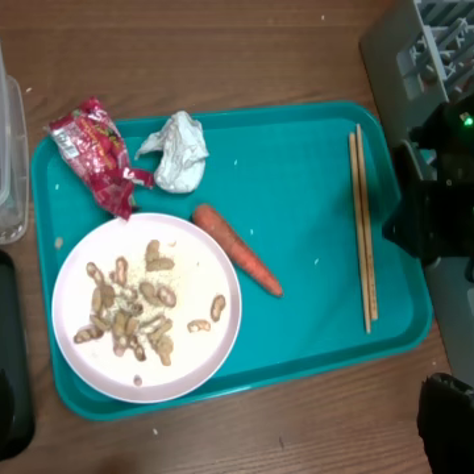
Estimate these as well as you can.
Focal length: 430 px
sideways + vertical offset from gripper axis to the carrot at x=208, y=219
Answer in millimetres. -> Left: 10 millimetres, down: 108 millimetres
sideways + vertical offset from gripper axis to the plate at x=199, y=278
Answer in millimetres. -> Left: 20 millimetres, down: 165 millimetres
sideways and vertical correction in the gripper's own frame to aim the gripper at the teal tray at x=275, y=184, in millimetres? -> Right: 67 millimetres, down: 92 millimetres
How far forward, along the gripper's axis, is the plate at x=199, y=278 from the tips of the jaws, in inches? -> Roughly 12 inches
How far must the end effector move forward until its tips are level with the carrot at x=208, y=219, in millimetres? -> Roughly 341 millimetres
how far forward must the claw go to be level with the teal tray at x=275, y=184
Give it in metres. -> Roughly 0.41 metres
